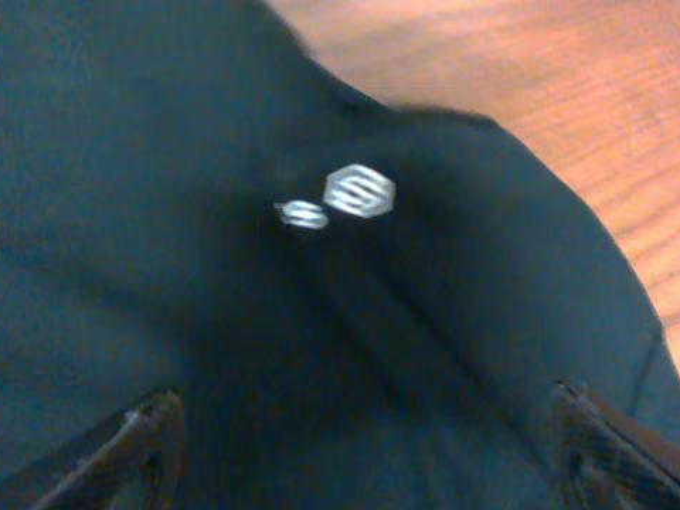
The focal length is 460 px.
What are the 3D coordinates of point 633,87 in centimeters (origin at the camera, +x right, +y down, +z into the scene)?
(13.7, -7.8, 20.6)

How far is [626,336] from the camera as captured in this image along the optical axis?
160mm

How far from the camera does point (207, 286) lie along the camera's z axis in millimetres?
163

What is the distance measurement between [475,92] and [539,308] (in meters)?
0.100

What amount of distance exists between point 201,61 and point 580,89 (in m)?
0.168

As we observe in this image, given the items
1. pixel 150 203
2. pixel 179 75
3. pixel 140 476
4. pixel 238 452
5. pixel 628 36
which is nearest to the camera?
pixel 140 476

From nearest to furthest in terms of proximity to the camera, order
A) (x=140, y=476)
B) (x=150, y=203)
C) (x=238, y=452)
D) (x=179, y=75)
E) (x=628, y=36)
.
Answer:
1. (x=140, y=476)
2. (x=238, y=452)
3. (x=150, y=203)
4. (x=179, y=75)
5. (x=628, y=36)

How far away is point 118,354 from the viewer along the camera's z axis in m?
0.155

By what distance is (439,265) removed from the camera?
161 millimetres

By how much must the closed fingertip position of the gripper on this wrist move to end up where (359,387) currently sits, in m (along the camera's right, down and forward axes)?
(0.002, 0.010, 0.059)

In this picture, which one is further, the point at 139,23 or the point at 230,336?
the point at 139,23

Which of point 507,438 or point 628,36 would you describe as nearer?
point 507,438

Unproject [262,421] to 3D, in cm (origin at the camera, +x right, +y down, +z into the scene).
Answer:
(-2.5, 5.4, 15.0)

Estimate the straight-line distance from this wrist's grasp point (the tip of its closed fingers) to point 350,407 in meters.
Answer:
0.059

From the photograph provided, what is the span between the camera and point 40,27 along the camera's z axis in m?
0.197

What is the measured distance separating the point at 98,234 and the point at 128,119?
0.162ft

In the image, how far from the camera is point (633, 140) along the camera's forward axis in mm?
196

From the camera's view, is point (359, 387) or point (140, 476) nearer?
point (140, 476)

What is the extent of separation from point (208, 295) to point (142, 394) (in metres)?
0.038

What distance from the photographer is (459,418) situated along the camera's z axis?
15.0 cm

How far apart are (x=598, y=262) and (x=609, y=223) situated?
0.090 ft

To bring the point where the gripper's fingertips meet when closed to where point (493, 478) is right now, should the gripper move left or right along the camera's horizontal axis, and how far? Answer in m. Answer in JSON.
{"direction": "right", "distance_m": 0.045}

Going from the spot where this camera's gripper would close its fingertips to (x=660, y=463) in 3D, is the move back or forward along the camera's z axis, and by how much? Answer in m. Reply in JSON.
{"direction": "back", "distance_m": 0.036}

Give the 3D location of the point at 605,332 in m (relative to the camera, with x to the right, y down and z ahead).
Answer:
(0.095, 0.028, 0.159)

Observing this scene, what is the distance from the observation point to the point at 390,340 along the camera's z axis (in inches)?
6.19

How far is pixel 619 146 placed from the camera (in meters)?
0.195

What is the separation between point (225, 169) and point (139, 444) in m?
0.119
